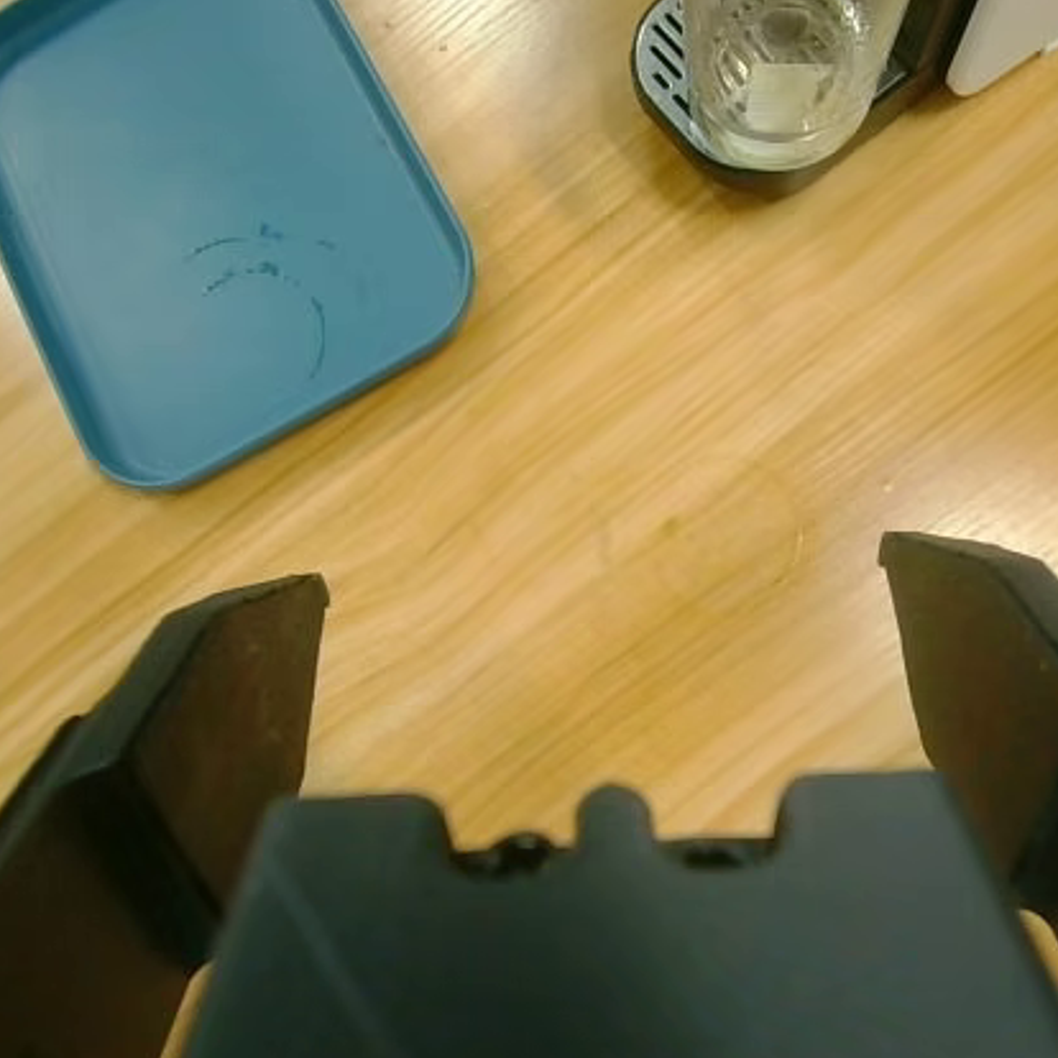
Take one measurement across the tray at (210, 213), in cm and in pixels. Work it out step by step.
Physical size ≈ 17.1 cm
Edge pixels: (14, 291), (383, 87)
Apparent size = √((383 - 14)² + (291 - 87)²) = 422 px
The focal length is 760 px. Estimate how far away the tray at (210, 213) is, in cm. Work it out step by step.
Depth = focal length × physical size / apparent size = 760 × 17.1 / 422 = 30.8 cm
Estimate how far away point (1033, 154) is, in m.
0.28
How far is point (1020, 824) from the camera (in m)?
0.09
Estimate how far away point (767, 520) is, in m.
0.28
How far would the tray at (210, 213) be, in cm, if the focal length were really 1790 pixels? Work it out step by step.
Depth = focal length × physical size / apparent size = 1790 × 17.1 / 422 = 72.5 cm
